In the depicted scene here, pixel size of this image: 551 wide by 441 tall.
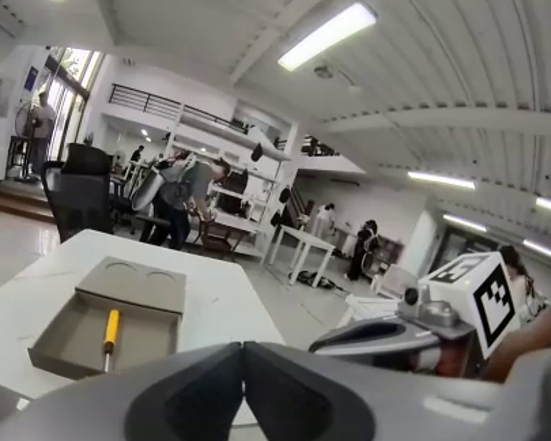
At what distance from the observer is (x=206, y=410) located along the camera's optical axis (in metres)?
0.061

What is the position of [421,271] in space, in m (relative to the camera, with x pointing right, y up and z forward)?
(4.732, -1.504, 5.974)

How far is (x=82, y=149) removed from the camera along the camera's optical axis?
78.9 cm

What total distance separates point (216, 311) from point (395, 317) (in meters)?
0.449

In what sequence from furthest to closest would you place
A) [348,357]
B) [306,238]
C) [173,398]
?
1. [306,238]
2. [348,357]
3. [173,398]

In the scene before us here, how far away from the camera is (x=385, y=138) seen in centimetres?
356.9

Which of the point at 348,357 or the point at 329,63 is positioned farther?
the point at 329,63

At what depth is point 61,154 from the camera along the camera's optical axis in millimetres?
3791

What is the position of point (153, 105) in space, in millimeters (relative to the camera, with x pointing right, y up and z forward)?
(-4235, 4351, 6167)

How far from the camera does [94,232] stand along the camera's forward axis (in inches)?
24.23

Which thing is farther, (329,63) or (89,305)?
(329,63)

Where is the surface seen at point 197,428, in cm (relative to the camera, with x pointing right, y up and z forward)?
(-2.8, -8.7, 5.6)

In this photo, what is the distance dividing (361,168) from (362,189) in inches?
55.28

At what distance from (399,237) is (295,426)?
20.565ft

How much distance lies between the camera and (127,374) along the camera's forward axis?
5.1cm

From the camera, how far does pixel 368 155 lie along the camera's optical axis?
4.719m

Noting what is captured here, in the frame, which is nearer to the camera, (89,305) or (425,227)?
(89,305)

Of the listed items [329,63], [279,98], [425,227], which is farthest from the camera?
[425,227]

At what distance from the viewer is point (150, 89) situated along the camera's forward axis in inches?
236.06

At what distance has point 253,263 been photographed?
3.446m

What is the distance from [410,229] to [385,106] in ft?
12.174

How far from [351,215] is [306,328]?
472.2 centimetres

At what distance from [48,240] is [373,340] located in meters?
3.017
